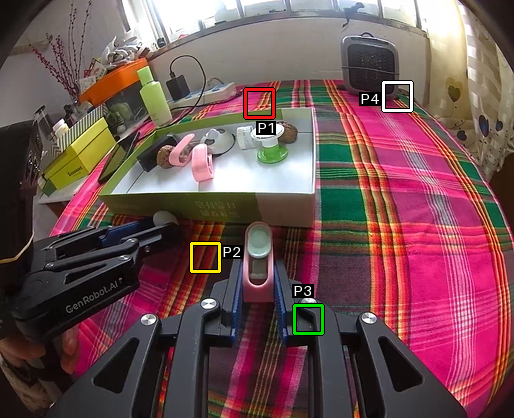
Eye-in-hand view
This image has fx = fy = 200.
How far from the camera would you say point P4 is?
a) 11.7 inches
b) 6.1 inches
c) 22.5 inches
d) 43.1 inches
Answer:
a)
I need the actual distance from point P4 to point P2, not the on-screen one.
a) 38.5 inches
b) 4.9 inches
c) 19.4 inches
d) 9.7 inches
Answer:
c)
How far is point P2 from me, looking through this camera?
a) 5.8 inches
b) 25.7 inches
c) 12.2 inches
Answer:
a)
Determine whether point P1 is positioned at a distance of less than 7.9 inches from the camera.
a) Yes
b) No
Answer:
b)
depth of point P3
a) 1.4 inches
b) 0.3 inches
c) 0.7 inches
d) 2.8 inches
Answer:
d)
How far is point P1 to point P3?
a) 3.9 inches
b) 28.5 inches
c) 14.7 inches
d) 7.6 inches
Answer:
c)
